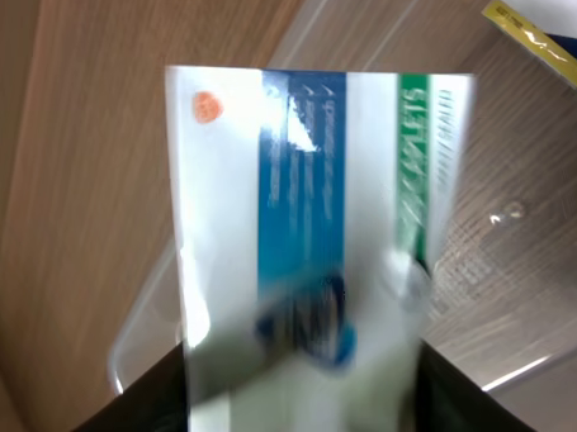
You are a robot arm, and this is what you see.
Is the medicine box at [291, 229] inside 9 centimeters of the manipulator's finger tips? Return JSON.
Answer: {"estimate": true}
